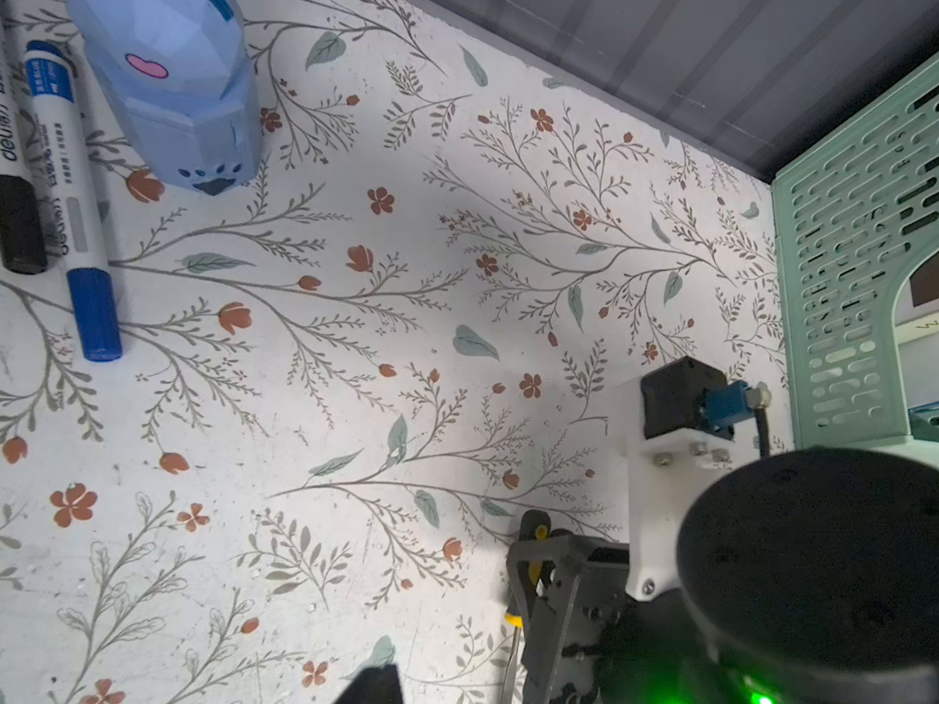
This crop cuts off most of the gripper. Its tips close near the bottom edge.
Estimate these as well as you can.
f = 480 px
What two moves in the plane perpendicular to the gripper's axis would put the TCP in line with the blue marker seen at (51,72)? 8.6 in left, 4.8 in up
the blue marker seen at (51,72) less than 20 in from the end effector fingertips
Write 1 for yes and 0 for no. 1
